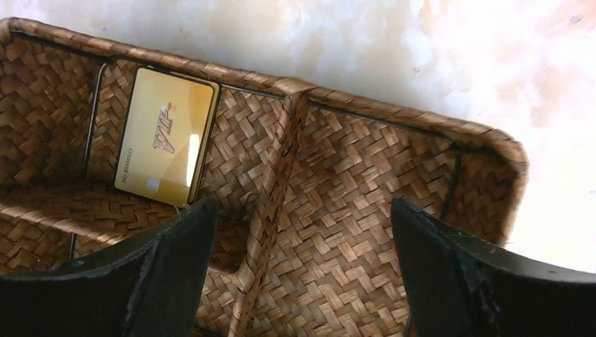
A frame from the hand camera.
What's the depth of point (339, 290) in this frame? Report lengths in m. Answer in JSON.
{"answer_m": 0.224}
Based on this photo, what's the distance between point (581, 212) and point (390, 295)? Report lengths in m. Answer in JSON.
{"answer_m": 0.138}
Let me know whether point (167, 61) is farther from the camera than 0.4 m. Answer in JSON.
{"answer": false}
Straight-line distance, point (252, 24) to point (57, 17)? Report lengths in m. Answer in JSON.
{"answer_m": 0.149}
